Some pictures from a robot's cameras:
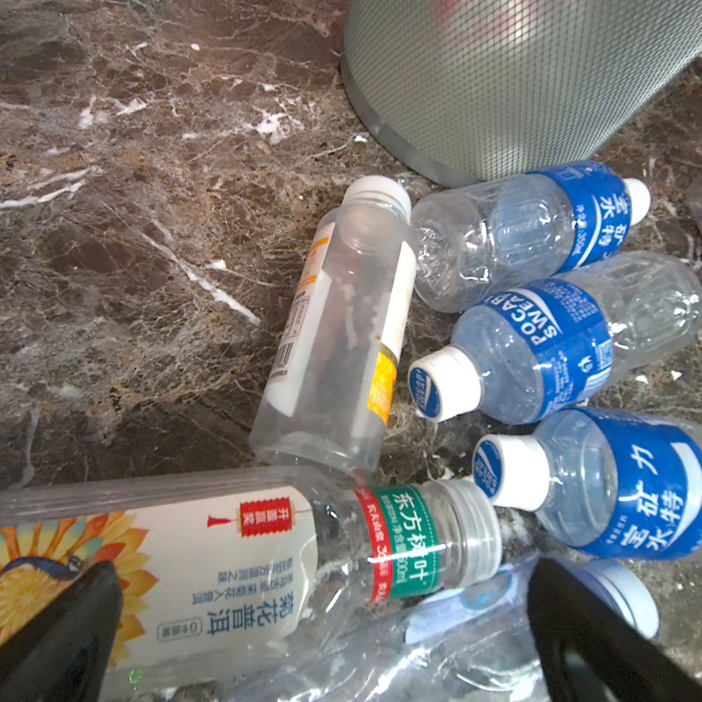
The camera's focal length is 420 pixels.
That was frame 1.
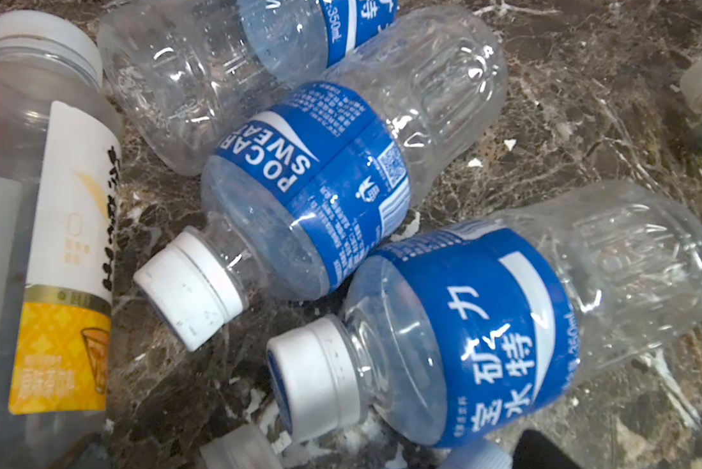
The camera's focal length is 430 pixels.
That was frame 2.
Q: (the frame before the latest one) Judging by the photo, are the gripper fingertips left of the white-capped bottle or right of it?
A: Left
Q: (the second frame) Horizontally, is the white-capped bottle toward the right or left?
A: Left
